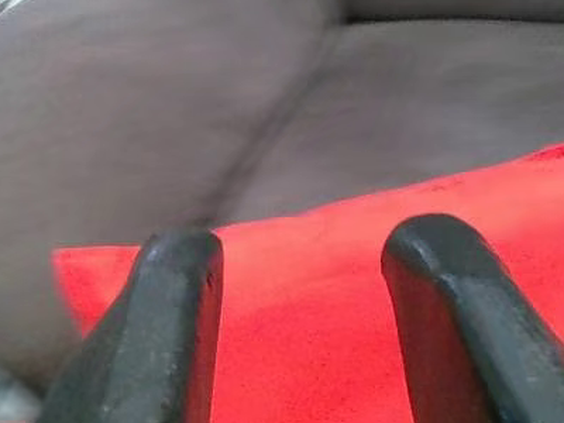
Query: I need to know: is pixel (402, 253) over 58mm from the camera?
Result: Yes
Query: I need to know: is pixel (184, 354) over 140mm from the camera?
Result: No
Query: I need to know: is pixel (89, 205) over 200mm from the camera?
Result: Yes
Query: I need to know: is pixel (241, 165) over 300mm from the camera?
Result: Yes
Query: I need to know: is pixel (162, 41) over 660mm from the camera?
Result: No
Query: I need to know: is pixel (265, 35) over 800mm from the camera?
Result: No
